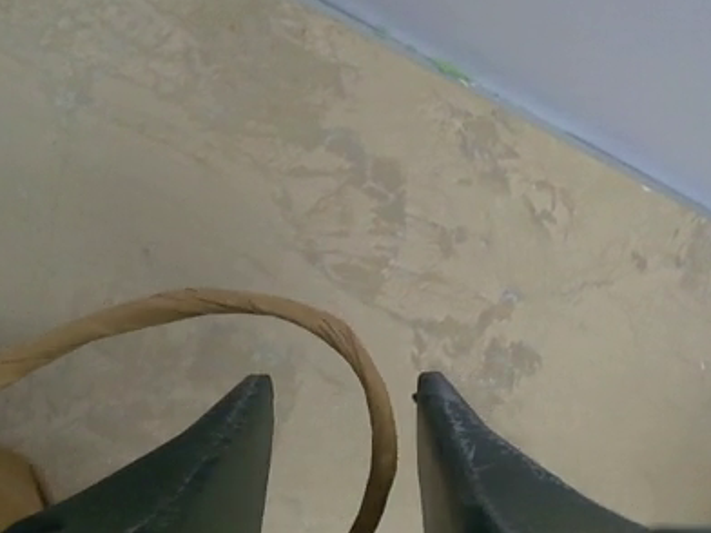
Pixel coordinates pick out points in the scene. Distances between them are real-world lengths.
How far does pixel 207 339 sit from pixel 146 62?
16.5cm

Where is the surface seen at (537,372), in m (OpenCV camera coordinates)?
(0.145, 0.084, 0.556)

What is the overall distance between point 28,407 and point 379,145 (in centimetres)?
27.1

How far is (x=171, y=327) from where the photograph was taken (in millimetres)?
411

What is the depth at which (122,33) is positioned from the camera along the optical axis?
1.326 feet

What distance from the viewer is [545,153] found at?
57.1 cm

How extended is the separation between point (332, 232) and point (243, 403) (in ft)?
1.140

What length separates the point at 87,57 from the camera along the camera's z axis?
0.394 meters

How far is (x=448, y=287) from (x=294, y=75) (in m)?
0.184

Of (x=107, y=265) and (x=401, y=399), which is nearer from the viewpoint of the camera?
(x=107, y=265)

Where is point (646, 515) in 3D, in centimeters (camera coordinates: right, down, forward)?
(26.0, 22.3, 61.6)

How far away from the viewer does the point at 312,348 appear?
457 millimetres

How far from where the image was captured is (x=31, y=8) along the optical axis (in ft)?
1.250

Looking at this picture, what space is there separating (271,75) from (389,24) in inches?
3.98

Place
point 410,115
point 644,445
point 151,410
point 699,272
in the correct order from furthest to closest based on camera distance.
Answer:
point 699,272 > point 644,445 > point 410,115 > point 151,410

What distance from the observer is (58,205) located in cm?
38.4

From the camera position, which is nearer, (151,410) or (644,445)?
(151,410)

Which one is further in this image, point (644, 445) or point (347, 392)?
point (644, 445)

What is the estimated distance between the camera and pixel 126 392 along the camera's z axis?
1.304 ft

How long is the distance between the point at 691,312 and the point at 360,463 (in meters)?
0.382

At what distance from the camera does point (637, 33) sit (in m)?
0.452

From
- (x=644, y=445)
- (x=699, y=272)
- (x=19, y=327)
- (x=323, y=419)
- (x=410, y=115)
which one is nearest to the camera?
(x=19, y=327)

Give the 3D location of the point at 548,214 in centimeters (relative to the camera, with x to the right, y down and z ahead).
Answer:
(15.8, -4.2, 56.9)
